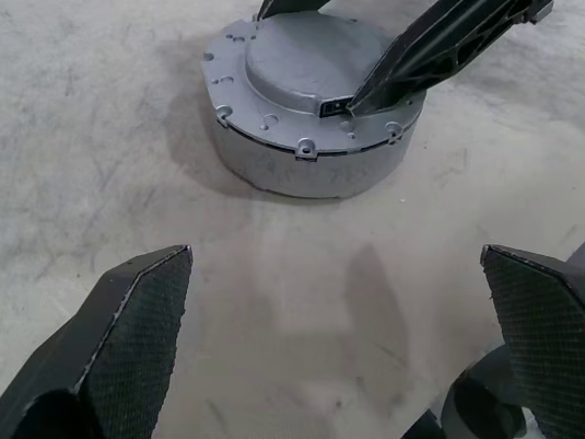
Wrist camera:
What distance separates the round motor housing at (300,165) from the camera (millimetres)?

roughly 152 mm

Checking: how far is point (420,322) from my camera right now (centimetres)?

roughly 14.5 cm

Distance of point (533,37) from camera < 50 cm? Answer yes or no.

yes

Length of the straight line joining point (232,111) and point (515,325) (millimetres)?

roughly 113 mm

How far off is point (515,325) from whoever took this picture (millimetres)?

roughly 87 mm

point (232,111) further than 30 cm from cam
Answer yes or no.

no

